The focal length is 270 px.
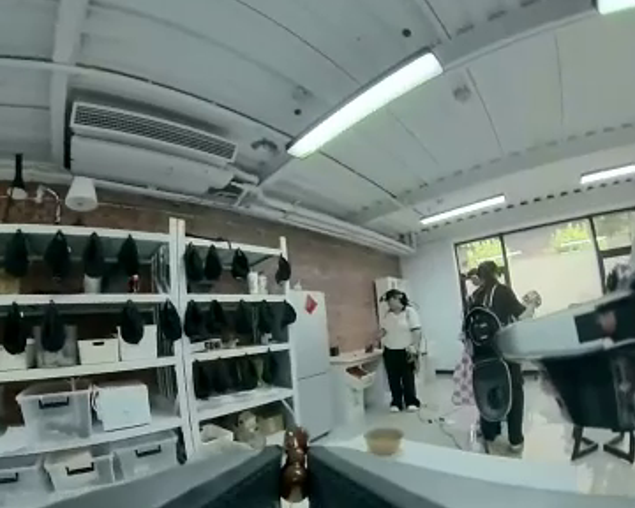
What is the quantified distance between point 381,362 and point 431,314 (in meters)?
2.044

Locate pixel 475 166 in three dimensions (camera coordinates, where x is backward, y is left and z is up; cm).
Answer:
(-352.0, -216.5, 127.0)

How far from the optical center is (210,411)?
1.715m

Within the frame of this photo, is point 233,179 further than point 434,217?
No

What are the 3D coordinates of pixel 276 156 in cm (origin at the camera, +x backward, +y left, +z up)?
(-303.5, 45.2, 112.5)

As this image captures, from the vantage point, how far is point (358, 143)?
301.9 centimetres

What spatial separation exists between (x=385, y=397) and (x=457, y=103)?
13.784 feet

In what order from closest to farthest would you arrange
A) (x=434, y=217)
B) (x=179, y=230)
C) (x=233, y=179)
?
(x=179, y=230)
(x=233, y=179)
(x=434, y=217)

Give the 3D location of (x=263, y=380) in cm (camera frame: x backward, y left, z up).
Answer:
(-217.9, 47.9, -112.8)

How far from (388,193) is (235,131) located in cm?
251.6

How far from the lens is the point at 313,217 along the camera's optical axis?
3.731 m

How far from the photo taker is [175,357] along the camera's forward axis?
1.644 meters

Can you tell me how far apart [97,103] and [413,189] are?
4002 mm

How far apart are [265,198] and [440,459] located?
3.009 m

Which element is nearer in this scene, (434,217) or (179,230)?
(179,230)

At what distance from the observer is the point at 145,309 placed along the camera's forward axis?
72.62 inches

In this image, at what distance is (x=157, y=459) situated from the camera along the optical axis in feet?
4.386

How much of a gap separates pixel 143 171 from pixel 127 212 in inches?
17.79

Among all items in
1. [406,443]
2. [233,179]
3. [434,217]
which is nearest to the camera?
[406,443]

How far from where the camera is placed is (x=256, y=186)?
10.355 ft

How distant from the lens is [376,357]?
397.1 centimetres

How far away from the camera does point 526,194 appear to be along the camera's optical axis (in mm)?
4201
